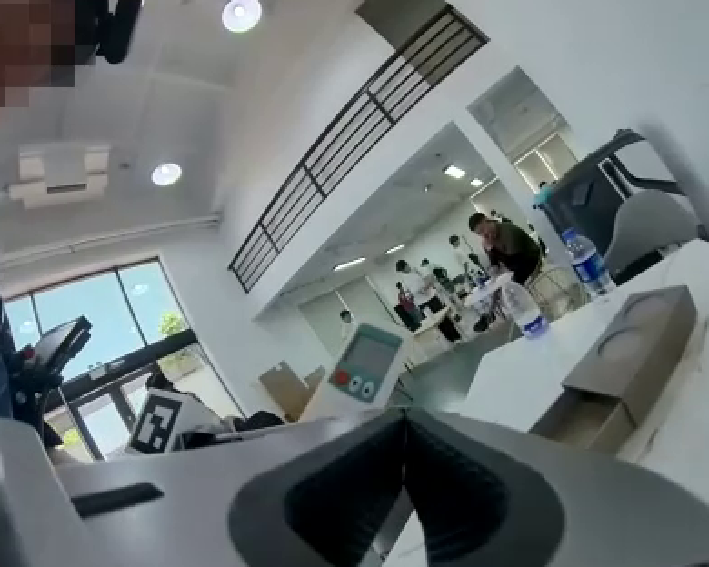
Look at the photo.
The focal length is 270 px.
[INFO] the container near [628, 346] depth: 0.9 feet
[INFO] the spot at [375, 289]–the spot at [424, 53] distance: 14.0 feet
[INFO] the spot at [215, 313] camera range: 16.7 feet
